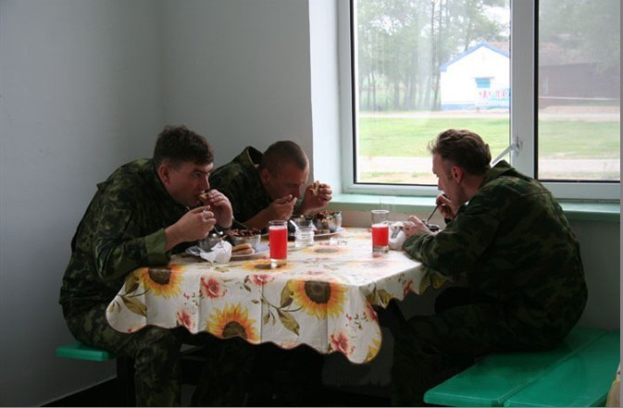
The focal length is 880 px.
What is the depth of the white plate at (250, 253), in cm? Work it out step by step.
Edge pixels: (231, 253), (269, 250)
True size ≈ 13.6 cm
Size in the image = √((269 − 231)² + (253 − 250)²) = 38 px
Distance = focal length × true size ÷ size in the image = 880 × 13.6 ÷ 38 = 314.9 cm
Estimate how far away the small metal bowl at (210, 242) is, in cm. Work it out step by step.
Edge pixels: (201, 250), (221, 231)
True size ≈ 9.5 cm
Size in the image = √((221 − 201)² + (250 − 231)²) = 28 px
Distance = focal length × true size ÷ size in the image = 880 × 9.5 ÷ 28 = 298.6 cm
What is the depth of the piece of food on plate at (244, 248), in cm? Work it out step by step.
Edge pixels: (231, 251), (254, 249)
True size ≈ 8.1 cm
Size in the image = √((254 − 231)² + (251 − 249)²) = 23 px
Distance = focal length × true size ÷ size in the image = 880 × 8.1 ÷ 23 = 309.9 cm
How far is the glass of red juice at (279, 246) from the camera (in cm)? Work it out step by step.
Edge pixels: (278, 220), (278, 267)
True size ≈ 16.3 cm
Size in the image = 267 − 220 = 47 px
Distance = focal length × true size ÷ size in the image = 880 × 16.3 ÷ 47 = 305.2 cm
